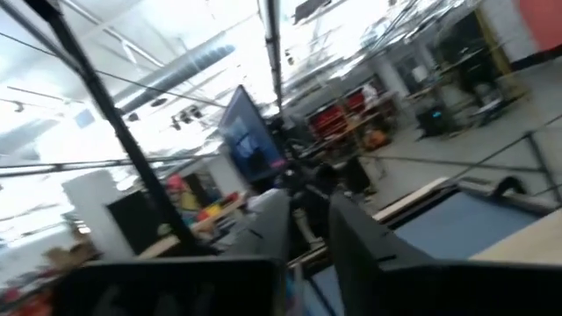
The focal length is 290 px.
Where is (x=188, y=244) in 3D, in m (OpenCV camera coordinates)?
(-0.261, 0.230, 0.767)

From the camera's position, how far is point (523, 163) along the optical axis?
254.1 cm

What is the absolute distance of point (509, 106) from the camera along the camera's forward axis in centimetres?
403.7

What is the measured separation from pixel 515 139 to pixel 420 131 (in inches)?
75.79

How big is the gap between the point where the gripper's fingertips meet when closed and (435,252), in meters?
0.60

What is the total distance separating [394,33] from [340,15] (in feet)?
3.20

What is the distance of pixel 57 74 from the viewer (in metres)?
2.81

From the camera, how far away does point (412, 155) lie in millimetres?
4267

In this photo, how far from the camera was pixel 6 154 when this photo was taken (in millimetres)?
2984

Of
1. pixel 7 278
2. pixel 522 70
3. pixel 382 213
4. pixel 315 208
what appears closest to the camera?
pixel 315 208

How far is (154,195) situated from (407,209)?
0.72 metres

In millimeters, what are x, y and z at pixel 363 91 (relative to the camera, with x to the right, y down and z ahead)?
(1337, -1157, 4817)

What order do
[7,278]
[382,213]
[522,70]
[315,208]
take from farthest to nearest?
1. [522,70]
2. [7,278]
3. [382,213]
4. [315,208]

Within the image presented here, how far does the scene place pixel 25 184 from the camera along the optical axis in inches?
119.44

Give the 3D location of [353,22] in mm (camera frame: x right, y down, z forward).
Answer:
(1144, -2280, 4681)

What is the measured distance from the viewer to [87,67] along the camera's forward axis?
748 mm

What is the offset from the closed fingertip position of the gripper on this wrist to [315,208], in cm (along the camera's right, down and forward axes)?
(6.4, 9.7, 56.6)

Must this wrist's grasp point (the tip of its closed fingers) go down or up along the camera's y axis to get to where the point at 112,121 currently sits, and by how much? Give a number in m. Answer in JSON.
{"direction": "up", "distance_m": 0.121}

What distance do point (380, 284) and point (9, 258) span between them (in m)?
4.12

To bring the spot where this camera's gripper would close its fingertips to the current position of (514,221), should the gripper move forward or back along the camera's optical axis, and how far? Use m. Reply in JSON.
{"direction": "forward", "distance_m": 0.433}

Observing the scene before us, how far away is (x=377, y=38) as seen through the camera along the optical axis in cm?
475.0

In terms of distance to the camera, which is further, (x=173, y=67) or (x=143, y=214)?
(x=173, y=67)

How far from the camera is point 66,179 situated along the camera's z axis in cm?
319.9

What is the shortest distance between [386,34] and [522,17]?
178.6 cm

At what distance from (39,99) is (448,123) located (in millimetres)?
5365

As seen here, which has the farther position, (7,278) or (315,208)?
(7,278)

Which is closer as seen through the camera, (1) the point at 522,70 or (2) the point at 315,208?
(2) the point at 315,208
